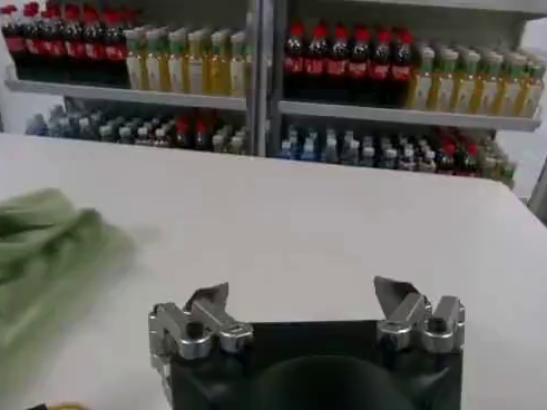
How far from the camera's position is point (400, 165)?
4.334 feet

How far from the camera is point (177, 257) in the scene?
0.376 m

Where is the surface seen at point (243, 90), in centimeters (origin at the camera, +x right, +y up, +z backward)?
(-10.2, 39.2, -128.5)

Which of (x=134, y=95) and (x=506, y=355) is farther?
(x=134, y=95)

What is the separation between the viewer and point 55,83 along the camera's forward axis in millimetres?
1350

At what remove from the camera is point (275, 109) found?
1272 mm

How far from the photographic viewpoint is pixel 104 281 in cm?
34.3

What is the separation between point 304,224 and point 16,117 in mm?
2308

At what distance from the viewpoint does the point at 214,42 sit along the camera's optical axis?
124.9 centimetres

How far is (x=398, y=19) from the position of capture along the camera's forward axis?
138.8cm

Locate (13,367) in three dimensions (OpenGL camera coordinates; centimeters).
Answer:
(-17.9, -11.2, -26.2)

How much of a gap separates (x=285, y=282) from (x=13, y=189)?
386 mm

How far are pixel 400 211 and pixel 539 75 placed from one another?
1046 millimetres

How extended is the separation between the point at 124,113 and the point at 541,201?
1.601 metres

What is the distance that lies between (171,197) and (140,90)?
0.976m

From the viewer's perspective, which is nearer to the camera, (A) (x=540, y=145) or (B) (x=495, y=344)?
(B) (x=495, y=344)

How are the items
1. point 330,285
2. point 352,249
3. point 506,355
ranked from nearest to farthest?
point 506,355, point 330,285, point 352,249

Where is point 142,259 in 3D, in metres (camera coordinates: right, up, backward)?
(-0.130, -0.054, -0.373)

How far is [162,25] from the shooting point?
1477mm

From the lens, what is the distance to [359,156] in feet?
4.398

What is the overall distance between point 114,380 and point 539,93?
4.676 feet

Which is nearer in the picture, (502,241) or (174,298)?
(174,298)

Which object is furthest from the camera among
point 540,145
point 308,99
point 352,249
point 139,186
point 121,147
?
point 540,145
